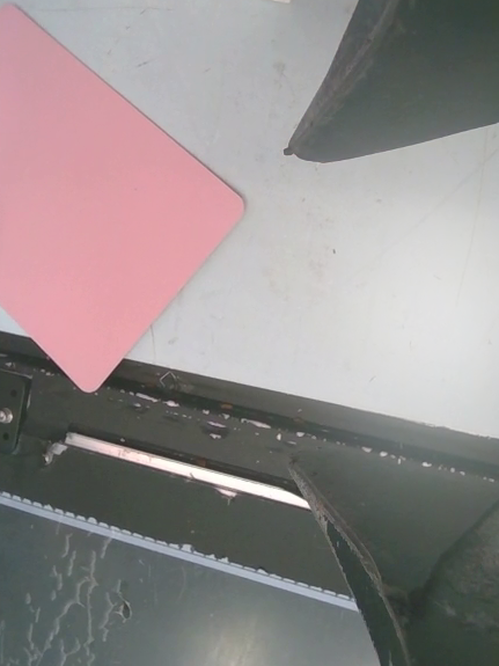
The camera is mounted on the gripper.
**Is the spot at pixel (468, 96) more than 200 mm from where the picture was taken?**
No.

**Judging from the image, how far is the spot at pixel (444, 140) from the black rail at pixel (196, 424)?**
306 mm.

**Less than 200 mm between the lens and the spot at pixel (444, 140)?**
No.

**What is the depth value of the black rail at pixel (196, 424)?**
428 mm.

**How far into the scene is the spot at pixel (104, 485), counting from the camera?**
443 mm.

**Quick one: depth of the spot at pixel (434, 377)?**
396 mm.

